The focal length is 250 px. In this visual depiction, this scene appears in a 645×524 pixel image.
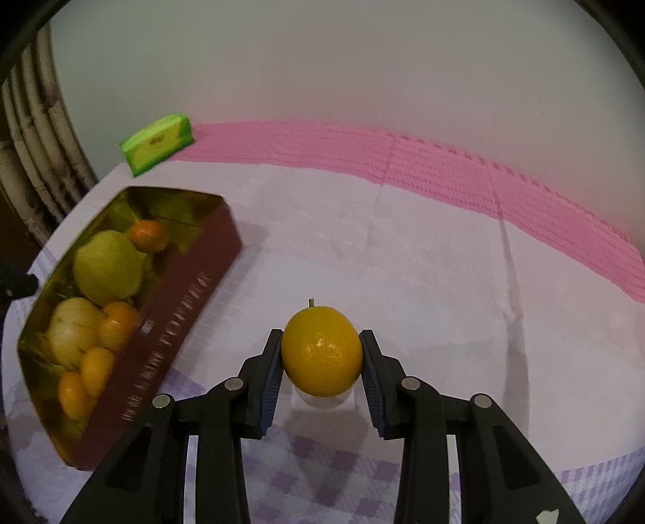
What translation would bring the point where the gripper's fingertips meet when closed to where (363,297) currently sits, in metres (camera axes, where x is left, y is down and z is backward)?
(-0.031, -0.019, -0.053)

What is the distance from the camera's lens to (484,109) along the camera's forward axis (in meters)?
0.24

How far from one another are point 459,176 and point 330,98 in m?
0.23

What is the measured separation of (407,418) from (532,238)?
292 millimetres

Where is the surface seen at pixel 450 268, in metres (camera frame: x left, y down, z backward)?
(-0.113, -0.005, -0.195)

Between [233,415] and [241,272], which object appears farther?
[241,272]

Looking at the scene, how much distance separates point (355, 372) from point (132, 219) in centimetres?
31.6

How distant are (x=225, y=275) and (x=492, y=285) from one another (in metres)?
0.23

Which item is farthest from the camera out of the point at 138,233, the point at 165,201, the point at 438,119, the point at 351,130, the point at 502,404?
the point at 351,130

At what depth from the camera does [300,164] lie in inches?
11.70

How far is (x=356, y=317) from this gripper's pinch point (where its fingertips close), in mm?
50

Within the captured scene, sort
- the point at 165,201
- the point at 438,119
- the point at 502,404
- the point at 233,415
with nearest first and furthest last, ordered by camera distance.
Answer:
the point at 233,415 → the point at 502,404 → the point at 165,201 → the point at 438,119

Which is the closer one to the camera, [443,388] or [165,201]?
[443,388]

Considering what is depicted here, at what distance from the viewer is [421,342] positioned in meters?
0.16

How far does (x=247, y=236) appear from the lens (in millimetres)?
222

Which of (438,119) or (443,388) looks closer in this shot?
(443,388)

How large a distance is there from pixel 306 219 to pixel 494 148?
322 mm

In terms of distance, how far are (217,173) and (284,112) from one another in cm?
18.1

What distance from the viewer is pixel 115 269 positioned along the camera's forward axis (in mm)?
153

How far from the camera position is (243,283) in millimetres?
191

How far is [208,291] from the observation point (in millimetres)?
180

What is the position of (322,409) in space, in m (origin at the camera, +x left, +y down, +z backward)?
(-0.001, 0.082, -0.135)

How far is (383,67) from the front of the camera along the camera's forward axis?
257 millimetres

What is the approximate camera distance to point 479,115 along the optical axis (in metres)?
0.25

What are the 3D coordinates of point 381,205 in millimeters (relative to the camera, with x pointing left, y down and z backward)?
(-63, -71, -245)

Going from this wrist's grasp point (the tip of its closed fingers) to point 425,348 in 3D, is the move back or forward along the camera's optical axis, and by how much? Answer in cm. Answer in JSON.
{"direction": "forward", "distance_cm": 2.6}

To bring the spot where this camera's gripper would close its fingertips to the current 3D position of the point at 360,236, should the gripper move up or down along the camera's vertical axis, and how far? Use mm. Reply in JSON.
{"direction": "up", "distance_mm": 71}
